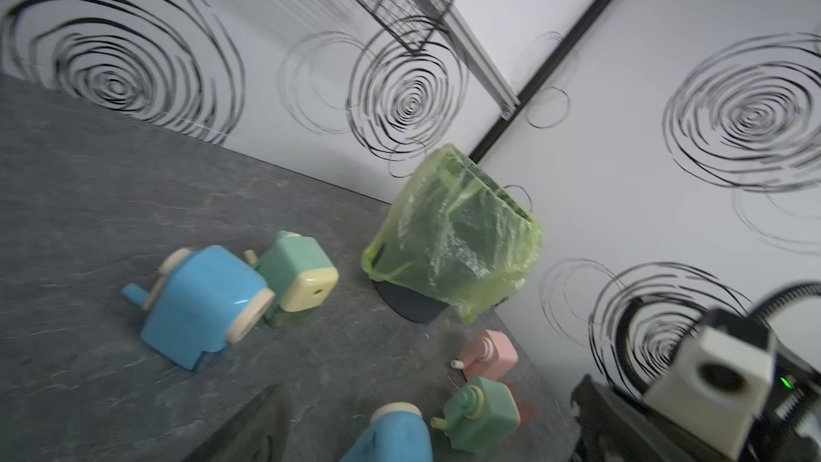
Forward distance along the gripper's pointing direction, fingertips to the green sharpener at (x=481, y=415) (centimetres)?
Still 17.1 cm.
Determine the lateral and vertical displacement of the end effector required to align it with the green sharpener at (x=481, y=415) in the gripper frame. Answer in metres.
Aligning the claw with the green sharpener at (x=481, y=415) in the gripper frame takes 0.061 m to the right and 0.276 m down.
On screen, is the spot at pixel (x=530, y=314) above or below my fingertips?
The spot at pixel (x=530, y=314) appears above the fingertips in the frame.
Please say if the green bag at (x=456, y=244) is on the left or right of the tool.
Right.
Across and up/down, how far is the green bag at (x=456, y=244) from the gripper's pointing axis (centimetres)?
The sideways and vertical offset from the gripper's axis to the green bag at (x=456, y=244) is 3.4 cm to the right and 12.5 cm down.
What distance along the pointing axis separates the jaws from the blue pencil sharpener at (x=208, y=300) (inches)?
Close to 4.9 in.
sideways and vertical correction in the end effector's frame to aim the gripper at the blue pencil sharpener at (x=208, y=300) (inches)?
Move 6.8 in to the left and 2.8 in down.
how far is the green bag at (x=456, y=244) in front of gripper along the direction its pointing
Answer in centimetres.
Estimated 29.5 cm.
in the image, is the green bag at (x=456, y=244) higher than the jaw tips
Yes.
